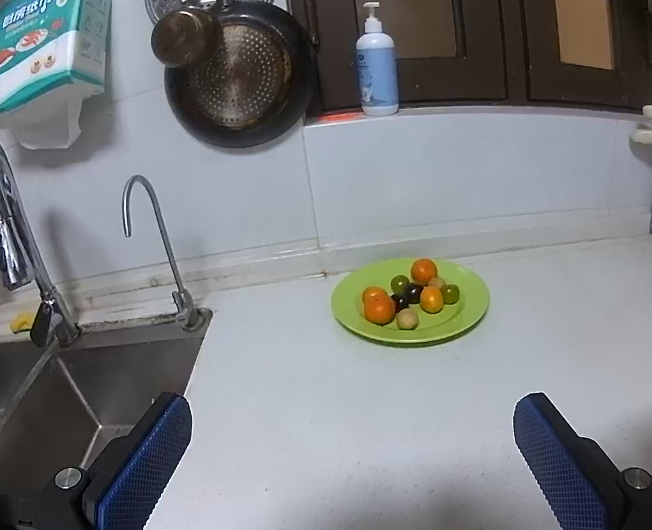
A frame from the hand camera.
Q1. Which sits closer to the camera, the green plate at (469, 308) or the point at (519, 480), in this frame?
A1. The point at (519, 480) is nearer.

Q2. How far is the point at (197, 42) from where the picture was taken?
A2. 42.7 cm from the camera.

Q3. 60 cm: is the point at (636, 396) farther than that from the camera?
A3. No.

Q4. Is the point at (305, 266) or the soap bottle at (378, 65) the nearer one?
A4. Closer: the soap bottle at (378, 65)

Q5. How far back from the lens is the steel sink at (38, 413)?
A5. The depth is 49.8 cm.

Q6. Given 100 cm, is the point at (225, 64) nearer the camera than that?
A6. Yes.

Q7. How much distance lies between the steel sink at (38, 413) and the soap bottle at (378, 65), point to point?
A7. About 78.3 cm, straight-line.

